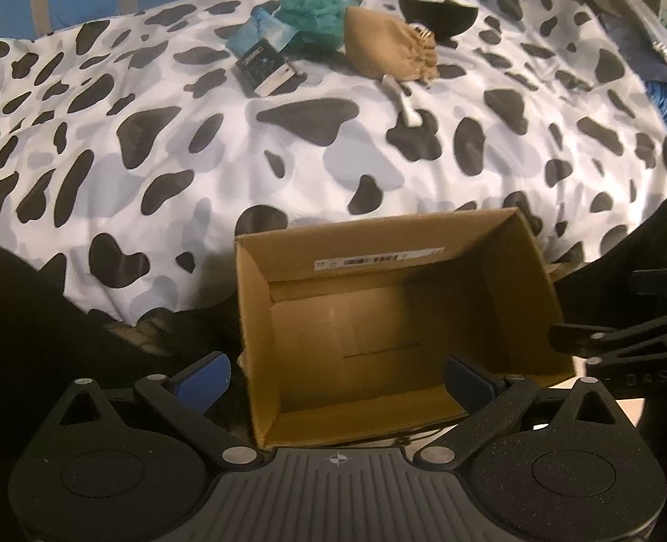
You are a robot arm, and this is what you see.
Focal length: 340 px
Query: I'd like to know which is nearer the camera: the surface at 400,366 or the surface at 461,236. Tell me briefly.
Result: The closer one is the surface at 461,236.
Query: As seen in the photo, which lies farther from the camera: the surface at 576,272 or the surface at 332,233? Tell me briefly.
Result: The surface at 576,272 is farther.
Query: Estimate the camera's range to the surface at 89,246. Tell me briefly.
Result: About 27.3 centimeters.
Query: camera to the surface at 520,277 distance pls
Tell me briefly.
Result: Its depth is about 28.3 centimeters.
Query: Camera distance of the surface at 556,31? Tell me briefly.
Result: It's roughly 42.8 centimeters from the lens.
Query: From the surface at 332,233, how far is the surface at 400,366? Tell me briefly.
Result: About 19.3 centimeters, straight-line.
